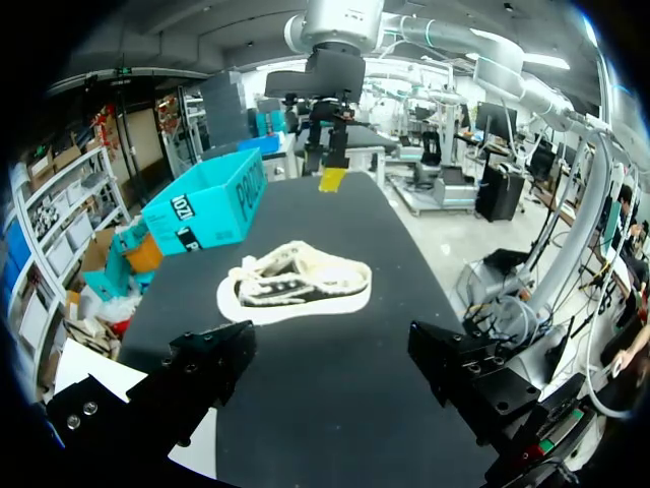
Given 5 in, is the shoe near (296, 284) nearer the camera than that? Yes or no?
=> No.
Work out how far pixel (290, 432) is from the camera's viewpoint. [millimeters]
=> Roughly 194 mm from the viewpoint.
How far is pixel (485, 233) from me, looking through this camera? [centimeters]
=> 161.6 cm or so.
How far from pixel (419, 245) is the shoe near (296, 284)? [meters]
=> I get 1.475 m.
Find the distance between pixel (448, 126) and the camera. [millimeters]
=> Approximately 1615 mm.
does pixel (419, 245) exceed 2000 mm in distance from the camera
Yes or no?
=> No.
